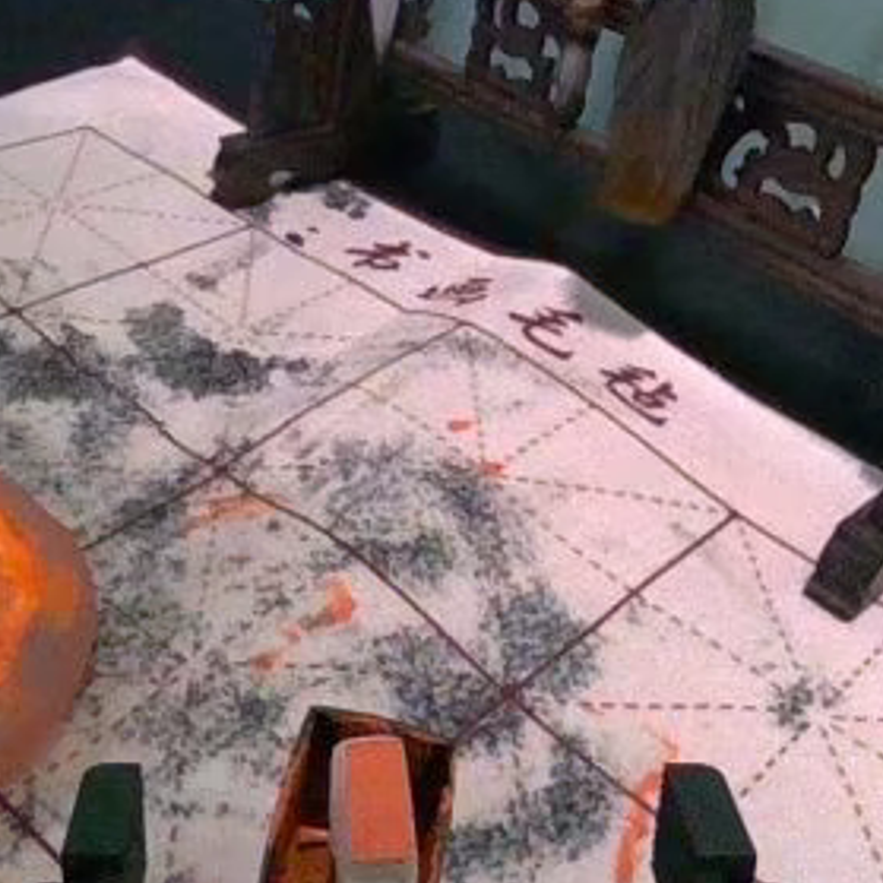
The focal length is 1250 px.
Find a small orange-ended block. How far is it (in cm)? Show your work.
Location: (375, 852)
Endpoints: (330, 830), (413, 830)
Size in the image = 413 - 330 = 83 px
Real size ≈ 1.1 cm
Depth = focal length × real size / size in the image = 1250 × 1.1 / 83 = 16.6 cm
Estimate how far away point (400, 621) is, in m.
0.289
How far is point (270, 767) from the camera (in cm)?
25.3
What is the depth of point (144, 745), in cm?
25.8
